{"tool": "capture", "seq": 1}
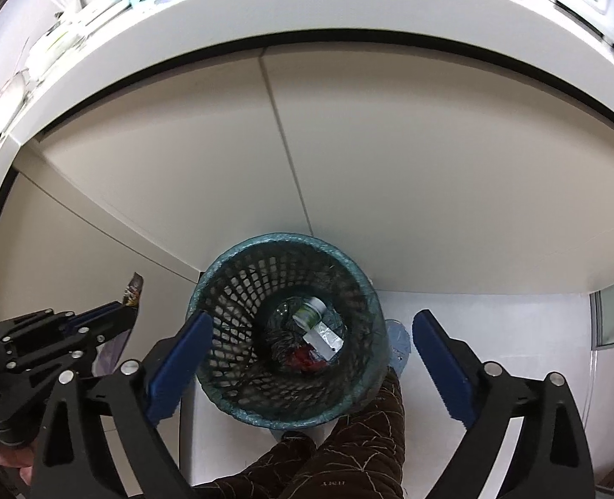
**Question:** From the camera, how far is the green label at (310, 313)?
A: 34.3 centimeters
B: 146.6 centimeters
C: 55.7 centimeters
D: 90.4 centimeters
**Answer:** C

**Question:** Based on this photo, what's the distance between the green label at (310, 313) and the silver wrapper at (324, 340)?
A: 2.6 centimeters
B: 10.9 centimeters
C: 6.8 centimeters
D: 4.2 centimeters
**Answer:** C

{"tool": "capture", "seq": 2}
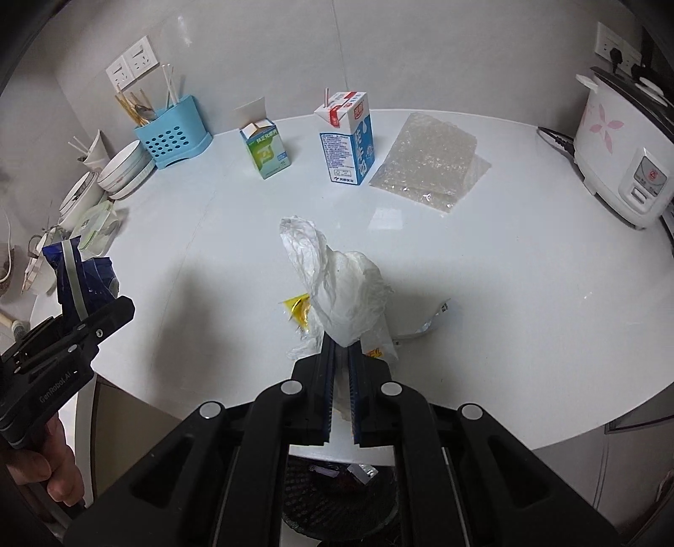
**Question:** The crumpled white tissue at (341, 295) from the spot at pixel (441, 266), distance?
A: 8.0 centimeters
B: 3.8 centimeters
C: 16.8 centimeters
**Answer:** C

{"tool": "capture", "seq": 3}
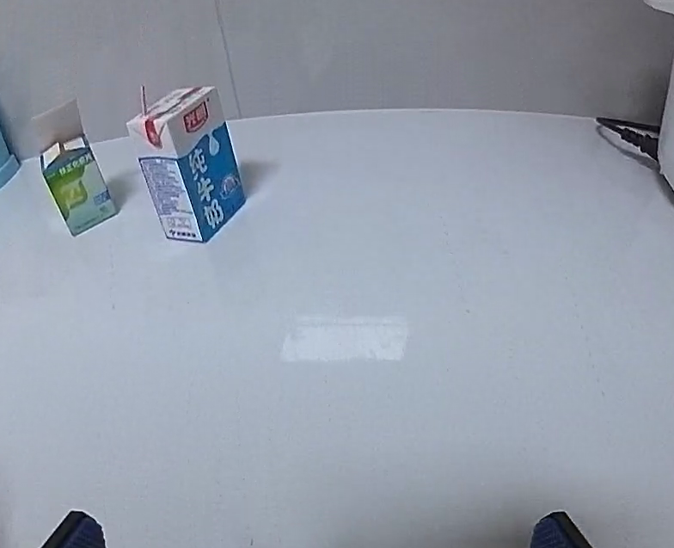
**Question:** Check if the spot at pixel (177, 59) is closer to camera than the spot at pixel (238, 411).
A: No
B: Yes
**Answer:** A

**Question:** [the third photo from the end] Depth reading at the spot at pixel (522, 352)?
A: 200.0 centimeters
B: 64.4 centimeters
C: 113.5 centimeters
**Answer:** B

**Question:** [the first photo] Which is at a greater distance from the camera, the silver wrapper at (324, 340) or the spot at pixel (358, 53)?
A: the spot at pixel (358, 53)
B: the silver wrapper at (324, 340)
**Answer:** B

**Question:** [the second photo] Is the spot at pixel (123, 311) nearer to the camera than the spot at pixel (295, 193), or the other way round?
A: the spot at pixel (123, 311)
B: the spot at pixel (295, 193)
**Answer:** A

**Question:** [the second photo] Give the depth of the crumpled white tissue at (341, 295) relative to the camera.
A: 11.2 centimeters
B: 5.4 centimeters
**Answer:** A

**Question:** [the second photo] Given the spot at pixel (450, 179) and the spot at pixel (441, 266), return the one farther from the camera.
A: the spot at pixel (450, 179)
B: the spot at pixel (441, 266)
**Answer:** A

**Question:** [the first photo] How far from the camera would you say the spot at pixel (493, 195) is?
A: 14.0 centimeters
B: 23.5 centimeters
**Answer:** B

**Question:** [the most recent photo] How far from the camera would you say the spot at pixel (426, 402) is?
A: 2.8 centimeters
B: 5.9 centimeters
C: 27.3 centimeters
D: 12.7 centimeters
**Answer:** C

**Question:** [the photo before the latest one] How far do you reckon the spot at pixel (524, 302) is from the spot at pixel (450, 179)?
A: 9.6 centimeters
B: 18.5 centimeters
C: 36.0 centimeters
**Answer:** B

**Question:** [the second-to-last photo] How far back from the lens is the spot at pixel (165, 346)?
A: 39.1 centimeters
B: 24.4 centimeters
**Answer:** B

